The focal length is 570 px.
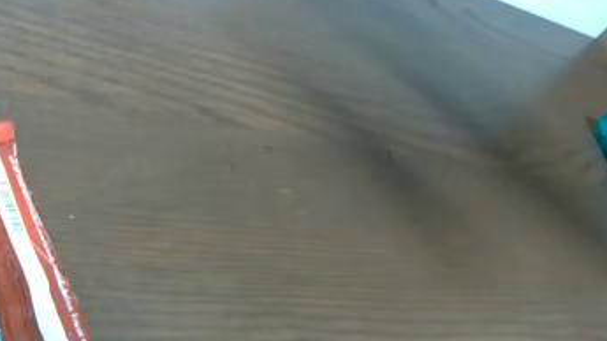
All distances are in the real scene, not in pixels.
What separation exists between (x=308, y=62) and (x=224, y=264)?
0.778 ft

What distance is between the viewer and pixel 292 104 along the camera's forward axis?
440mm

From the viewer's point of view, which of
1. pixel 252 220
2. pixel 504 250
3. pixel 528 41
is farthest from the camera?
pixel 528 41

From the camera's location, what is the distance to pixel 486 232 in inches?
18.93

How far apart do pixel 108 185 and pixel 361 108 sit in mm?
257

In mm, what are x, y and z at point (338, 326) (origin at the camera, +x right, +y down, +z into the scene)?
(20, 90, 328)

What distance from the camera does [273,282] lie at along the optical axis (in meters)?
0.32

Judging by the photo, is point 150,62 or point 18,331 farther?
point 150,62

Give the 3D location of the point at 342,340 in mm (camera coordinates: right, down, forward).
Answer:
(22, 96, 323)

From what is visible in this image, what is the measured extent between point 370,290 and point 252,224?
0.284 feet

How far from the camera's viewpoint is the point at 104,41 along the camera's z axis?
14.38 inches

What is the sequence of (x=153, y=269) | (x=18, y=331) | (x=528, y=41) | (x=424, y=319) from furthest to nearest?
1. (x=528, y=41)
2. (x=424, y=319)
3. (x=153, y=269)
4. (x=18, y=331)

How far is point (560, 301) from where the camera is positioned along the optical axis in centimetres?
48.0

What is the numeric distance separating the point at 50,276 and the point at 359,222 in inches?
8.84

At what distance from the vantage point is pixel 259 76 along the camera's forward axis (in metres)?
0.44

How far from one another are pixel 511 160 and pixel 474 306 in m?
0.22

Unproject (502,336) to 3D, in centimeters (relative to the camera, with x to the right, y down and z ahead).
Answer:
(13.6, 11.5, 40.8)

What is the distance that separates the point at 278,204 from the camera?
1.189 ft

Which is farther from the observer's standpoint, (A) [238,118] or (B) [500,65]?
(B) [500,65]

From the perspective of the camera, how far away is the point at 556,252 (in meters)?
0.53

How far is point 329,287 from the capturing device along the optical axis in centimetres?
34.3

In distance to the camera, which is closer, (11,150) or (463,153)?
(11,150)

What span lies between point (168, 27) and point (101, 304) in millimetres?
233
